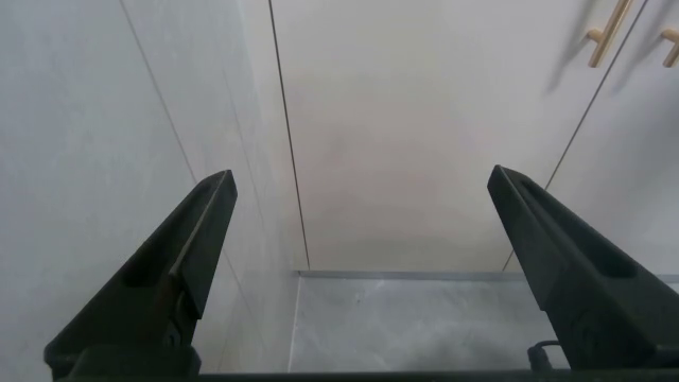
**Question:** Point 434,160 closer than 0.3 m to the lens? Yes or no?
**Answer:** no

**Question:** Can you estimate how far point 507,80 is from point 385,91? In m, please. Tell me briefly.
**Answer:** Roughly 0.153 m.

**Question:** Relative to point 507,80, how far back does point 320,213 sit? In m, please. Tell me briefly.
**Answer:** I'd say 0.172 m.

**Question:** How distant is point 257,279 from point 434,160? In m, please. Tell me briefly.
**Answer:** 0.305 m or so.

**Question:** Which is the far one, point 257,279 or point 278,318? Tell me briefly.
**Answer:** Probably point 278,318.

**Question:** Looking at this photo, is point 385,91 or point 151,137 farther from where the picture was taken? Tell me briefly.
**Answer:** Point 385,91, I'd say.

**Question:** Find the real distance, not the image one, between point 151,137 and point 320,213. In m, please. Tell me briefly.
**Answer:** The distance is about 0.427 m.

